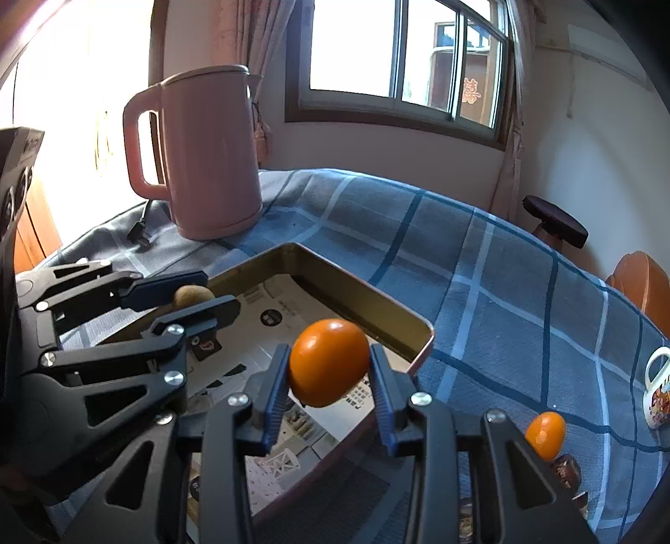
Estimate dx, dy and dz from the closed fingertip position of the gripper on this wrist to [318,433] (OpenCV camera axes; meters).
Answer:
(-0.006, 0.056, 0.013)

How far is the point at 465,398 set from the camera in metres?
0.158

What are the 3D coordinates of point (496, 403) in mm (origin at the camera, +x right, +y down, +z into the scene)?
(133, 91, 153)

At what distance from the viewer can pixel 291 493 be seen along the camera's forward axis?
0.266 feet

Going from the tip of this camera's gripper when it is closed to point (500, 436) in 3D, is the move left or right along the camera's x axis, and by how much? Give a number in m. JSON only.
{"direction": "right", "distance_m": 0.050}

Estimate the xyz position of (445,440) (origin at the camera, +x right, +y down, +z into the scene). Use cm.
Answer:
(3.2, 4.2, 5.6)

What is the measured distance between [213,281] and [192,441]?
0.140 metres

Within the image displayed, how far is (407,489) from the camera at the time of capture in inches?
4.42

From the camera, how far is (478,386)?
0.166 m

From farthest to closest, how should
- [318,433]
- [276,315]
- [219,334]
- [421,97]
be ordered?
1. [421,97]
2. [276,315]
3. [219,334]
4. [318,433]

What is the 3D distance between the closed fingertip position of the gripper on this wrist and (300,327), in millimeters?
84

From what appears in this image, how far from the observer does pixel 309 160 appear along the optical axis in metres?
1.058

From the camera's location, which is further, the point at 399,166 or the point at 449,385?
the point at 399,166

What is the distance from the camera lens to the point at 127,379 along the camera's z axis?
0.066m

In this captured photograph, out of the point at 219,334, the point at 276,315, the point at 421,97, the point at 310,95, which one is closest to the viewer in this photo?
the point at 219,334

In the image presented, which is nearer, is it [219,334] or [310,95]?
[219,334]

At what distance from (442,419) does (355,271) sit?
0.218m

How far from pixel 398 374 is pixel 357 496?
0.090 m

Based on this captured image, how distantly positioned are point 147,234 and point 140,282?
0.851 ft

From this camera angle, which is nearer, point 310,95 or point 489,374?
point 489,374

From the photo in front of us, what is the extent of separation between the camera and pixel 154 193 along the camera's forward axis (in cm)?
28.5

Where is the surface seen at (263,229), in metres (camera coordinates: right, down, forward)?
(-0.084, -0.076, 0.328)

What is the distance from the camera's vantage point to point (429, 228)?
0.950 feet

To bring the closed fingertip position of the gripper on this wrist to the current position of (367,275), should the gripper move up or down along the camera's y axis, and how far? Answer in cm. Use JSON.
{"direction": "up", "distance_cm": 4.8}

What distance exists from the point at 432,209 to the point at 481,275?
0.106 meters

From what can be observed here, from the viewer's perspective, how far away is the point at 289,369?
102mm

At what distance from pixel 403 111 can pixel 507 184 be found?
128.3cm
